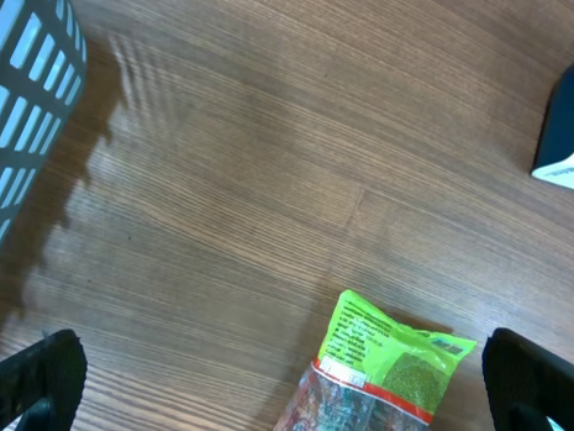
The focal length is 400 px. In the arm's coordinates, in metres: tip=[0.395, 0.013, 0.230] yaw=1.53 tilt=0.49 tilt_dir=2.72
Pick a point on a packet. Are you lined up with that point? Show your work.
Packet: at (374, 380)
Where the gripper would land: (228, 248)
Gap right in the picture: about 0.123 m
Gap up in the picture: about -0.111 m
Picture right, in the arm's axes = (cos(yaw), sin(yaw)) = (cos(1.53), sin(1.53)) = (0.041, 0.999)
Picture up, in the arm's axes = (-sin(yaw), cos(yaw)) = (-0.999, 0.041)
Move = gap right * picture right + gap up * picture up = 0.123 * (0.041, 0.999) + (-0.111) * (-0.999, 0.041) = (0.116, 0.118) m
Target = tip + move = (0.395, 0.013) + (0.116, 0.118) = (0.511, 0.131) m
Distance to move = sqrt(0.116^2 + 0.118^2) = 0.165 m
Lined up (within 0.02 m)? 0.165 >= 0.02, so no
